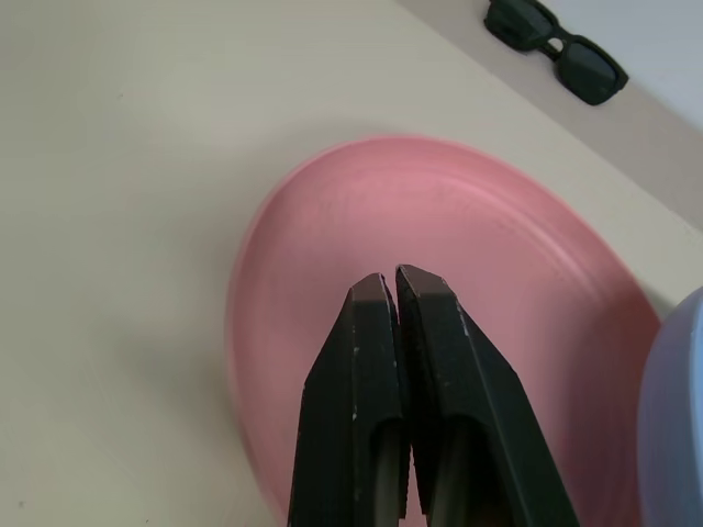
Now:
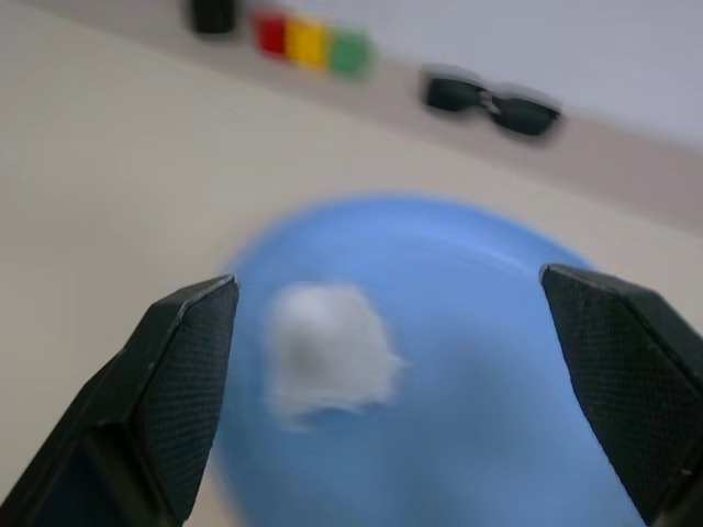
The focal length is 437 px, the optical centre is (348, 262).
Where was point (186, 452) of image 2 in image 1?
on the gripper
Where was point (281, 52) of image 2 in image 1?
out of view
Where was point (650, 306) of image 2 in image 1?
on the gripper
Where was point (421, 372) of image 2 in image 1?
hidden
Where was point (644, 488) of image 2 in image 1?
on the gripper
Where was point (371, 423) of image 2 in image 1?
hidden
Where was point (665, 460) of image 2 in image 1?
on the gripper
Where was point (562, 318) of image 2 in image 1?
on the gripper
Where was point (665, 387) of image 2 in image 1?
on the gripper
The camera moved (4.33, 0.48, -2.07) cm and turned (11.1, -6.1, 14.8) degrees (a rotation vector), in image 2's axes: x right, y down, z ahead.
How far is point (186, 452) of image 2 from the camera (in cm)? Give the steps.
In image 1: it moves with the camera, so can't triangulate
Depth ≈ 7.0 cm
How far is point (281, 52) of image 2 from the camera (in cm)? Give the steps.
In image 1: out of view, so can't triangulate
Depth ≈ 49.2 cm
